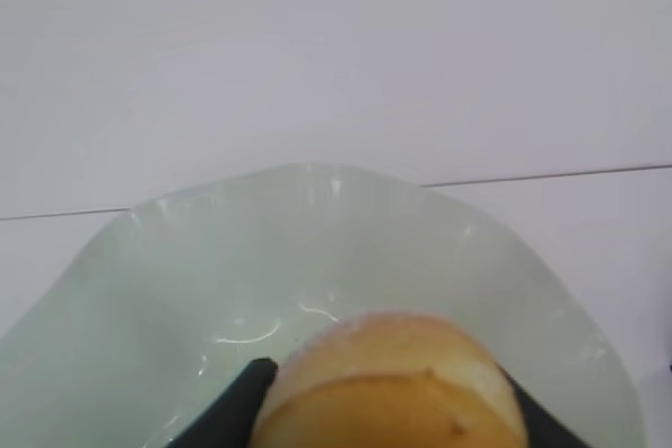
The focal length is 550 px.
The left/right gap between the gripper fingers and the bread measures 0.2 centimeters right.
